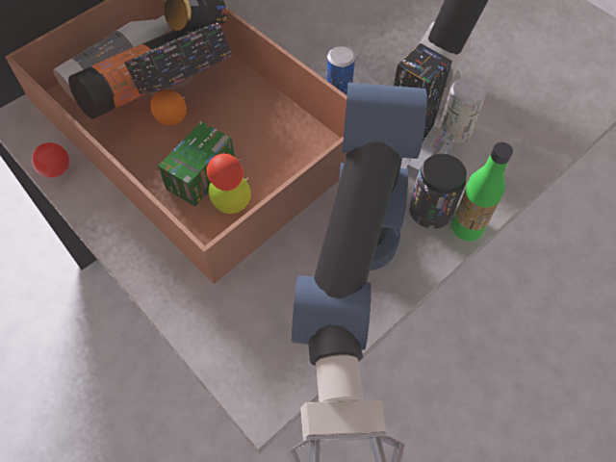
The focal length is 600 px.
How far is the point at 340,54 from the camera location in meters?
1.155

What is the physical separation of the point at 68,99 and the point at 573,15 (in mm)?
1155

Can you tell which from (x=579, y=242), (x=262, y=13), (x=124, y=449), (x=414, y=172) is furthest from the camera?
(x=579, y=242)

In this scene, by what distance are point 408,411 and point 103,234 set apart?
102.7 cm

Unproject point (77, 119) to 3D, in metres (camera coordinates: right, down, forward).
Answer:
(-0.474, -0.228, 1.238)

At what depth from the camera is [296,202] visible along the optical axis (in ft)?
3.582

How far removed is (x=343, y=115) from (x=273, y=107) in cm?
17.5

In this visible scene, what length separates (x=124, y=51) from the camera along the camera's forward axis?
1174 millimetres

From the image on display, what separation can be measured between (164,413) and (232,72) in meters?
0.974

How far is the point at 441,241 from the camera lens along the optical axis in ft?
3.621

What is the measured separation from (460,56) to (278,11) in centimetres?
46.9

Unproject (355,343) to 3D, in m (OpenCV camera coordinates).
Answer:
(0.065, 0.154, 0.829)

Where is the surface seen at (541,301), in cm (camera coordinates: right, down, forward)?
(72.9, 22.1, 188.2)

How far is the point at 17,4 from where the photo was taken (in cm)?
119.4

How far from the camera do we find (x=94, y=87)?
110.5cm

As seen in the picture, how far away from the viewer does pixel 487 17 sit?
140.6 centimetres

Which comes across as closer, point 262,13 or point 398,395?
point 262,13

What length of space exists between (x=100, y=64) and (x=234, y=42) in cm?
29.8

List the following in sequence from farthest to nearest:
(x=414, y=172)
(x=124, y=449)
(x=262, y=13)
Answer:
(x=124, y=449), (x=262, y=13), (x=414, y=172)

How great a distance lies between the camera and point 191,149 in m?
1.106

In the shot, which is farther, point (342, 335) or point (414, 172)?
point (414, 172)

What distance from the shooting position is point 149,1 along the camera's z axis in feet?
4.347

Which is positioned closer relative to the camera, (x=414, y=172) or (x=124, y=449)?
(x=414, y=172)
